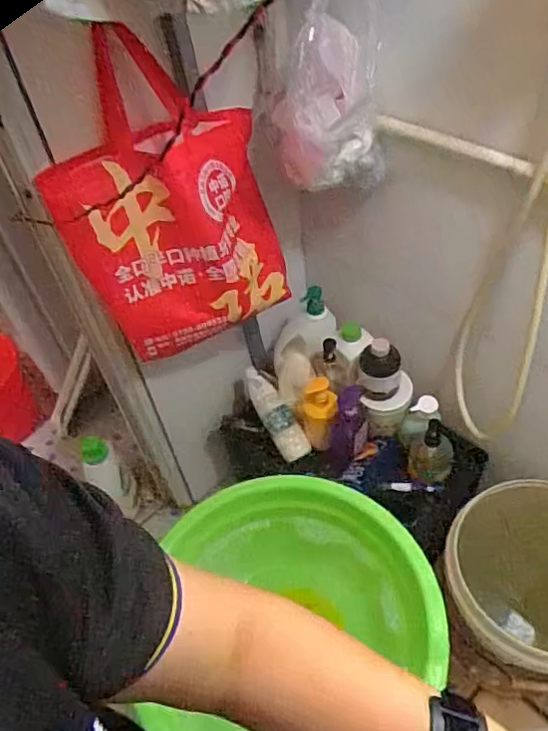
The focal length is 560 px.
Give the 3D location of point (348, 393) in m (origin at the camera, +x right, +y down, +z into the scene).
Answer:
(0.152, 0.058, 1.140)

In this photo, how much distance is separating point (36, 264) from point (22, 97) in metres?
0.673

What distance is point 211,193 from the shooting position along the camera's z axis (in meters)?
0.845

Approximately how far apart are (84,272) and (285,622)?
27.01 inches

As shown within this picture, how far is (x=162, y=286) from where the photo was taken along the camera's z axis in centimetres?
92.7

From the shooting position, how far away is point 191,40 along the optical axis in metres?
0.631

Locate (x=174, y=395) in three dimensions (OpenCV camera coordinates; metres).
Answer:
(-0.233, 0.072, 1.314)

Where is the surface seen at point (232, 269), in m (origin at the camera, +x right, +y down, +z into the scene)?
(-0.068, -0.157, 0.914)

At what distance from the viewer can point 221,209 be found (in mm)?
873

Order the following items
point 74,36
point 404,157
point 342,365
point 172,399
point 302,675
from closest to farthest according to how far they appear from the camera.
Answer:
point 302,675
point 74,36
point 404,157
point 342,365
point 172,399

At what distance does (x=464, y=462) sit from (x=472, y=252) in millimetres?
414

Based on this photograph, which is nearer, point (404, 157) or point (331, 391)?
point (404, 157)

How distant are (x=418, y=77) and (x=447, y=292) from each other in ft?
1.354

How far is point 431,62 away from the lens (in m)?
0.794

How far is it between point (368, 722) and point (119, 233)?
29.22 inches

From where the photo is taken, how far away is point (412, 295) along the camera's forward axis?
1.141 m

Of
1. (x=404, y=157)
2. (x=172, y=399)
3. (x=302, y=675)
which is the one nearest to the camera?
(x=302, y=675)

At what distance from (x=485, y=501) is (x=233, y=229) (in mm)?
682

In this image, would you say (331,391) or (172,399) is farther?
(172,399)

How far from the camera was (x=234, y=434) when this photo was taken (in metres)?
1.309

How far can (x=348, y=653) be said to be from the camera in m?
0.354

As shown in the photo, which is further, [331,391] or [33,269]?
[33,269]

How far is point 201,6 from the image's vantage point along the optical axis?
0.509 meters
